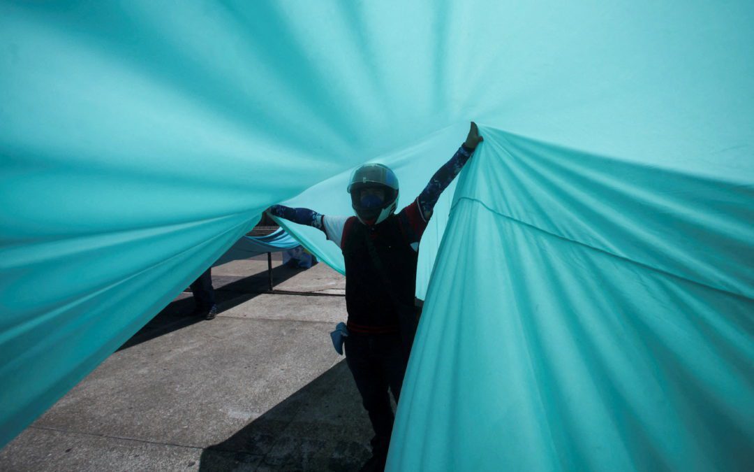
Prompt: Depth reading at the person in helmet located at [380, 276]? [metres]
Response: 2.20 m.

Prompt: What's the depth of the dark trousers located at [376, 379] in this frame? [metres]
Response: 2.28 m.

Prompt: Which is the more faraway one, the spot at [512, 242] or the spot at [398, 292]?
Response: The spot at [398, 292].

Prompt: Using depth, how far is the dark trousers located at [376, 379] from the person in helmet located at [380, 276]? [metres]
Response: 0.64 m.

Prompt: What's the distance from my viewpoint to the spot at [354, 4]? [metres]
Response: 1.29 m.

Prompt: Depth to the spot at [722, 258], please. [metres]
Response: 1.25 m.

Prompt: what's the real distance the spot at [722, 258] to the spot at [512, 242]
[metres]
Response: 0.66 m.

